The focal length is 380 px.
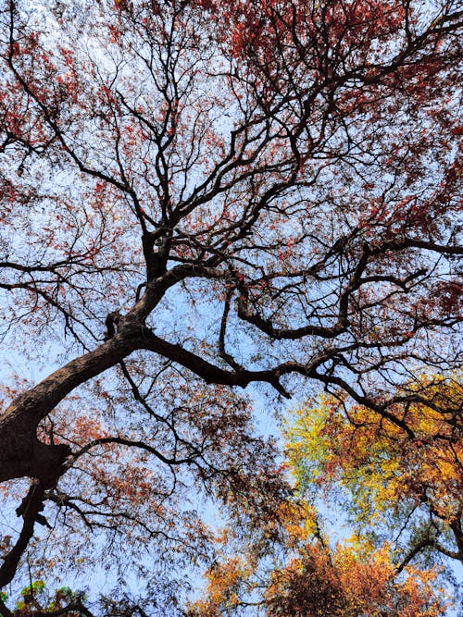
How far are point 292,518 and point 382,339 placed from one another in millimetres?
3148

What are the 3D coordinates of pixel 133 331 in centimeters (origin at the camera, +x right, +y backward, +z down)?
(-122, -477, 29)

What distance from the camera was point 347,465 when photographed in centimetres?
873

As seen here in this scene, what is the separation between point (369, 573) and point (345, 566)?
0.99 metres

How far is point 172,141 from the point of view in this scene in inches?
257

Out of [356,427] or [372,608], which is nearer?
[356,427]

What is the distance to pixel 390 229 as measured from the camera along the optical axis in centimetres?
526

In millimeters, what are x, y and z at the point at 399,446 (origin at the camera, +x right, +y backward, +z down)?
(2173, -4941, 1784)

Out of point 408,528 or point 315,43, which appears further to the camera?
point 408,528

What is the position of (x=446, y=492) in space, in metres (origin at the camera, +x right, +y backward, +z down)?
(2.70, -4.79, 2.31)

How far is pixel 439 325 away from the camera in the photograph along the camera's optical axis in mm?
5176

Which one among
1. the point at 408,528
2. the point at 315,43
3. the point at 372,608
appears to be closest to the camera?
the point at 315,43

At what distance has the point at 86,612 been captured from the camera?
5.08 metres

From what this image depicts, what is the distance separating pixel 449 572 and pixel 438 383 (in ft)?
28.7

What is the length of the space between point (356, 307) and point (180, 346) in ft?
8.29

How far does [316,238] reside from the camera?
614cm

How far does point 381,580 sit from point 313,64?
10.2 m

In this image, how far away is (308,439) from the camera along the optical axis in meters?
12.9

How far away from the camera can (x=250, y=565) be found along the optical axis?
365 inches

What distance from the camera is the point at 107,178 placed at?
594 cm

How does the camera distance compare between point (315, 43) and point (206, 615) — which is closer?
point (315, 43)

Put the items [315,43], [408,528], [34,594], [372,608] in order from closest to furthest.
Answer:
[315,43] < [34,594] < [372,608] < [408,528]

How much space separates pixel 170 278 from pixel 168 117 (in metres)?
2.59
